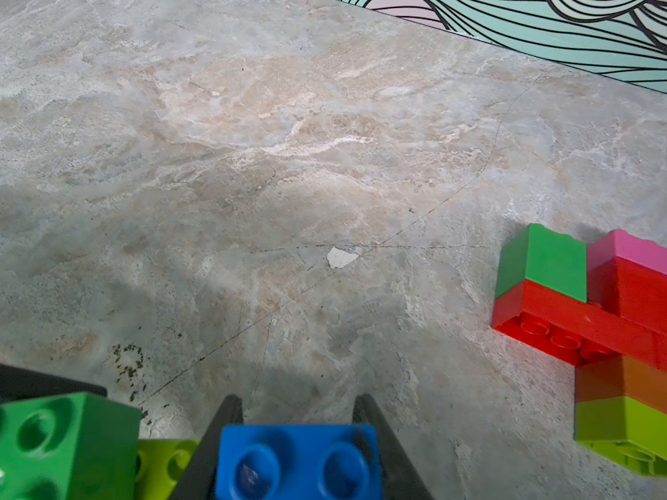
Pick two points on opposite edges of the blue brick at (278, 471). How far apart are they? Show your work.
Real size ≈ 3.2 cm
Opposite edges: (217, 471), (381, 471)
Size in the image = 381 − 217 = 164 px
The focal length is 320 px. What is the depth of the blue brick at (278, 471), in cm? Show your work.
Distance = focal length × real size / size in the image = 320 × 3.2 / 164 = 6.2 cm
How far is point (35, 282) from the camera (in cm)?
19.7
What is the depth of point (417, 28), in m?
0.37
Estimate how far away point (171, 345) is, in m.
0.18
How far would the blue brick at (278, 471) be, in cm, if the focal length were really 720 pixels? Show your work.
Distance = focal length × real size / size in the image = 720 × 3.2 / 164 = 14.0 cm
